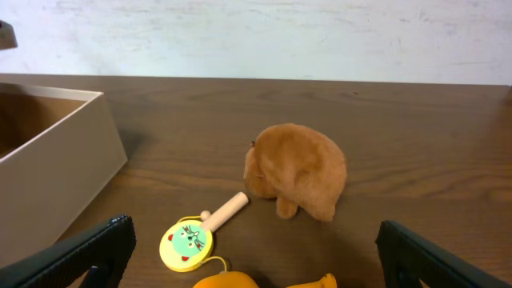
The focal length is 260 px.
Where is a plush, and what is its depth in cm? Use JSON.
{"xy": [296, 167], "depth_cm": 24.5}
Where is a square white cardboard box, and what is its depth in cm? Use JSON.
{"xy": [66, 159], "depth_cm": 25.6}
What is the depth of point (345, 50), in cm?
55.2
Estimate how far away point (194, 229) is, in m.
0.25
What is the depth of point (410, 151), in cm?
37.3
